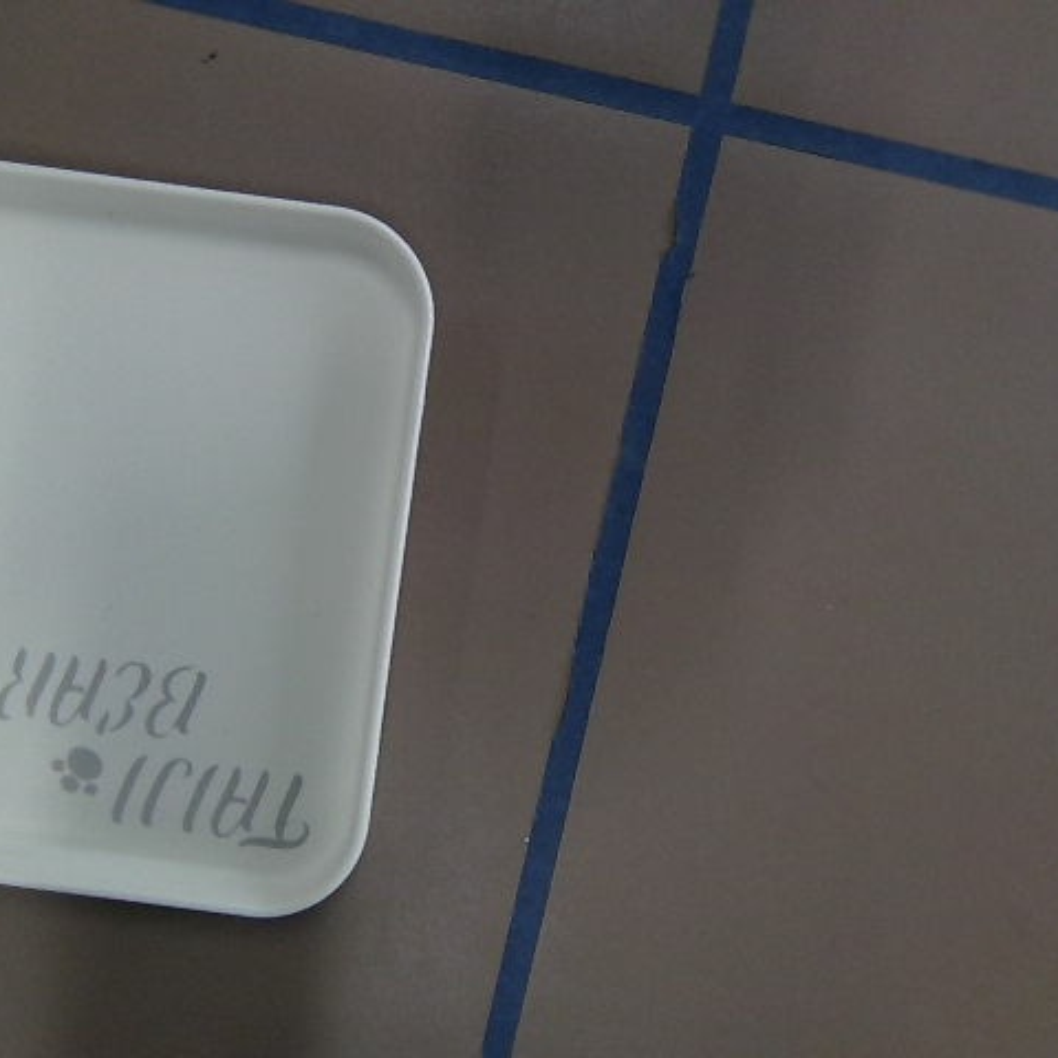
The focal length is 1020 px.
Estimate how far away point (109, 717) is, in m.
0.330
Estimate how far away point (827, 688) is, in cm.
33.5
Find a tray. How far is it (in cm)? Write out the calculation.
Position in the image: (98, 417)
Edges: (20, 885), (112, 179)
Span in the image = sqrt((112 - 20)^2 + (885 - 179)^2) = 712 px
Real span: about 22.7 cm
Distance = focal length * real span / span in the image = 1020 * 22.7 / 712 = 32.5 cm
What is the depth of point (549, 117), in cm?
32.6
